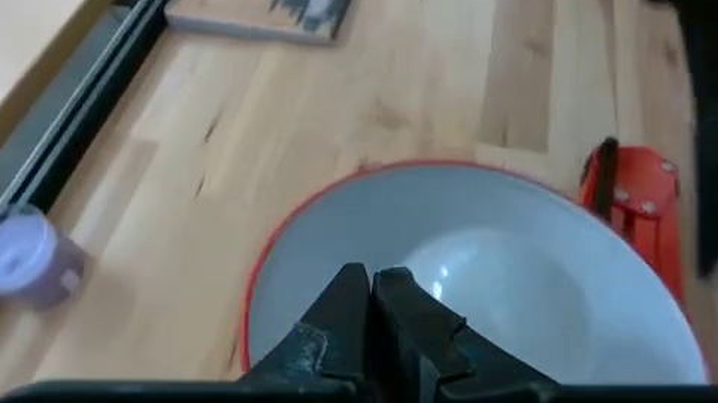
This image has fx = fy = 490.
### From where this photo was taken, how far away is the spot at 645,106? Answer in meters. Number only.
0.335

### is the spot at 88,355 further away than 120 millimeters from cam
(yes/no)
yes

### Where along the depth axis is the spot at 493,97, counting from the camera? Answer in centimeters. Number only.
34.6

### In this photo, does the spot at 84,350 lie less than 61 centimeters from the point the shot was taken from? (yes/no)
yes

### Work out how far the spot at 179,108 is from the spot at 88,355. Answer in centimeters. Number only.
18.6

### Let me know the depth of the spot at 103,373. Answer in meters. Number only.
0.256

